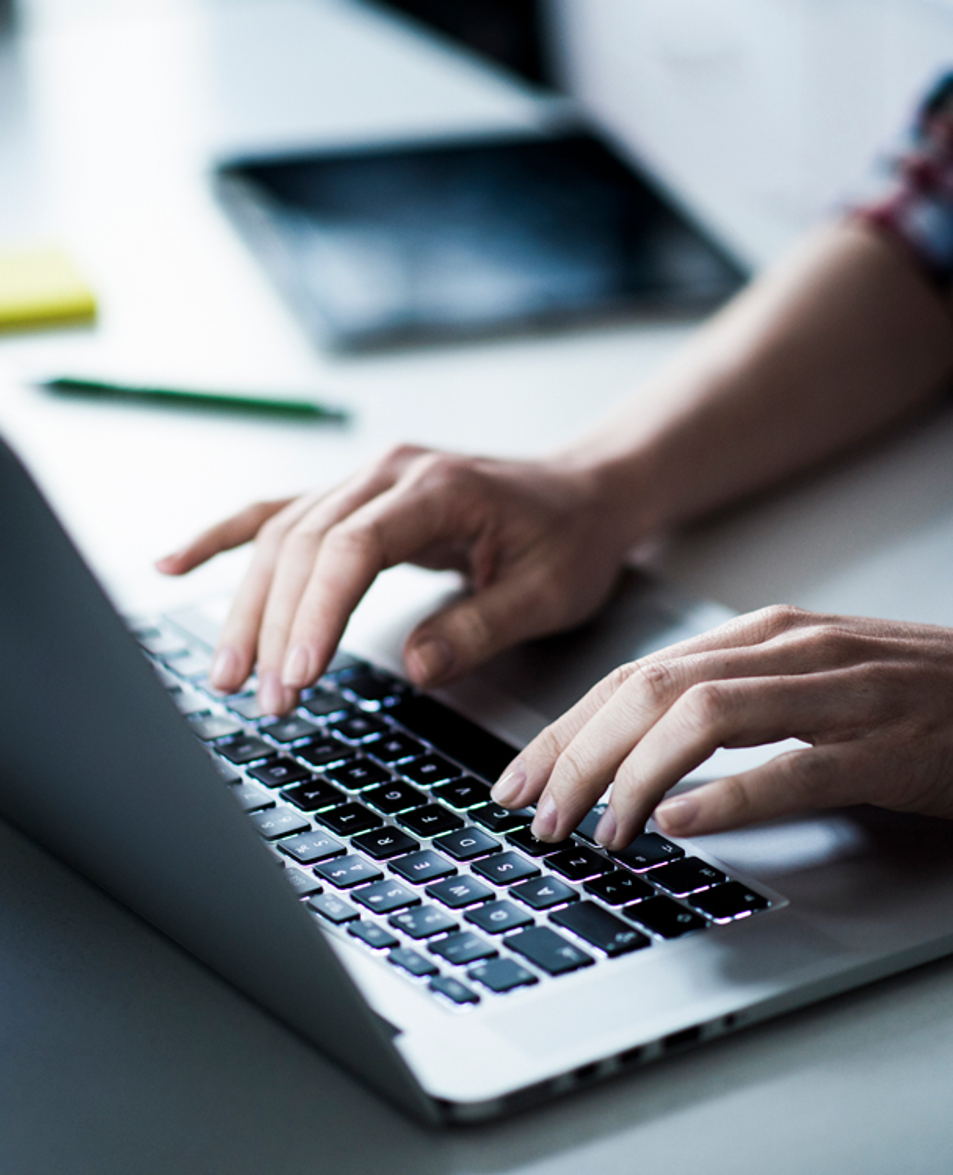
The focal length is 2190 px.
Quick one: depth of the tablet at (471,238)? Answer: It's 113.1 cm away.
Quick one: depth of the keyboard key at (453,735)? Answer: It's 71.4 cm away.
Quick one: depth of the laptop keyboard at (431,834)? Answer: It's 65.4 cm away.
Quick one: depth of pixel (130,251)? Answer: It's 115.6 cm away.
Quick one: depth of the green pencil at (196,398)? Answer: It's 97.2 cm away.
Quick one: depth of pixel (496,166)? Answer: It's 126.2 cm away.
